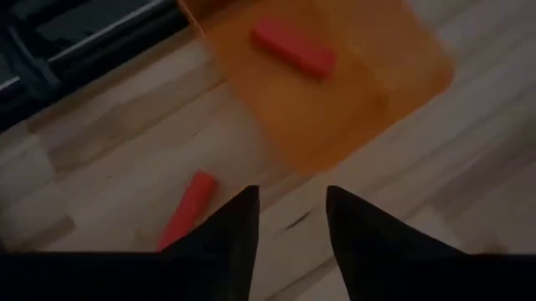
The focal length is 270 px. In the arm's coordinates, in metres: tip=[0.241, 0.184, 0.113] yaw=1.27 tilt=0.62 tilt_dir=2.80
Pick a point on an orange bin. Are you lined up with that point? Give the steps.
Orange bin: pixel (352, 109)
Where the gripper would land if lowered straight down: (278, 214)
Offset right in the picture ≈ 0.064 m
Offset up in the picture ≈ 0.088 m
Picture right, in the arm's axes = (cos(yaw), sin(yaw)) = (cos(1.27), sin(1.27)) = (0.296, 0.955)
Picture up, in the arm's axes = (-sin(yaw), cos(yaw)) = (-0.955, 0.296)
Move = offset right × picture right + offset up × picture up = 0.064 × (0.296, 0.955) + 0.088 × (-0.955, 0.296) = (-0.065, 0.087) m
Target = tip + move = (0.241, 0.184) + (-0.065, 0.087) = (0.176, 0.271) m
Length of the move = √((-0.065)² + 0.087²) = 0.109 m
Lined up (within 0.02 m)? 0.109 ≥ 0.02, so no
